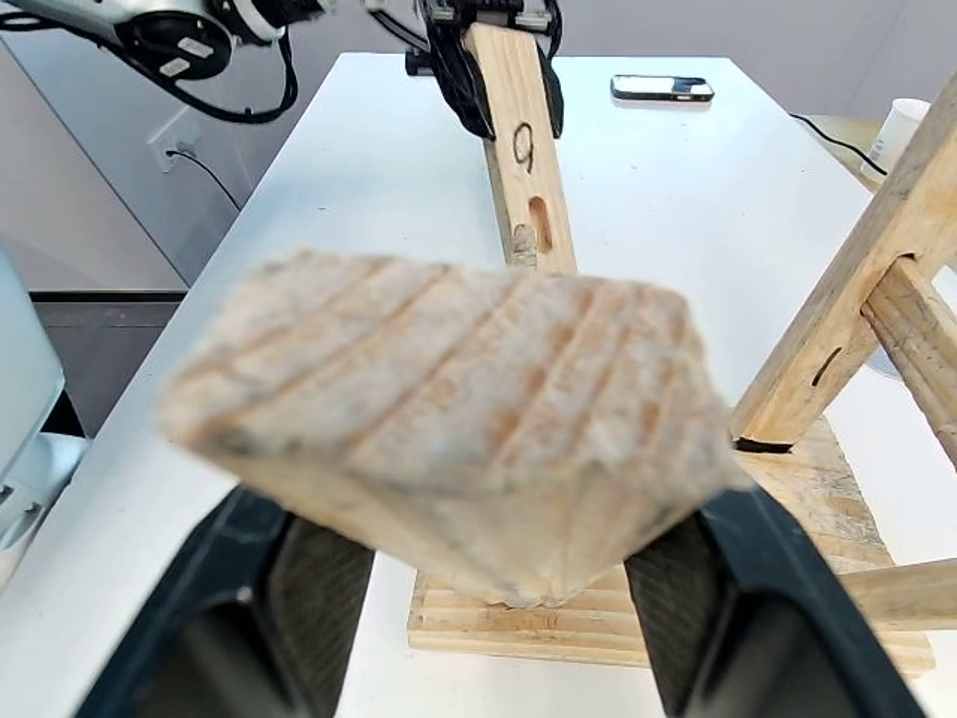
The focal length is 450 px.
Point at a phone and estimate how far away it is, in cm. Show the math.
Pixel: (658, 90)
Edges: (610, 87), (712, 90)
Span in the image = sqrt((712 - 610)^2 + (90 - 87)^2) = 102 px
Physical span ≈ 15.3 cm
Depth = focal length * physical span / span in the image = 450 * 15.3 / 102 = 67.5 cm
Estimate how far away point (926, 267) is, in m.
0.18
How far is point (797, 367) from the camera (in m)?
0.22
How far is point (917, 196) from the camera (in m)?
0.16
